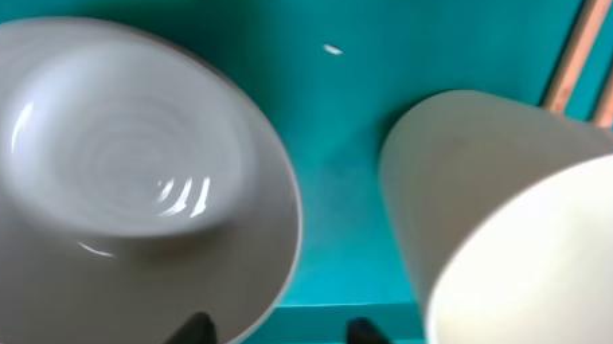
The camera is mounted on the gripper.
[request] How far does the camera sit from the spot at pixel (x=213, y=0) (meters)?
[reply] 0.146 m.
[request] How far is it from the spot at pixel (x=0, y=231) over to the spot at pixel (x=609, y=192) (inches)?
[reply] 7.7 in.
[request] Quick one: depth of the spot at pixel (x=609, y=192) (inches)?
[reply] 5.1 in.
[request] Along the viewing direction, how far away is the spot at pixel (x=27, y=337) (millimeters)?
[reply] 142 mm.
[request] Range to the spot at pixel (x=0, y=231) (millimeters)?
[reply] 147 mm.
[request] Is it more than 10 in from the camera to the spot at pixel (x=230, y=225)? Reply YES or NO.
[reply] NO.
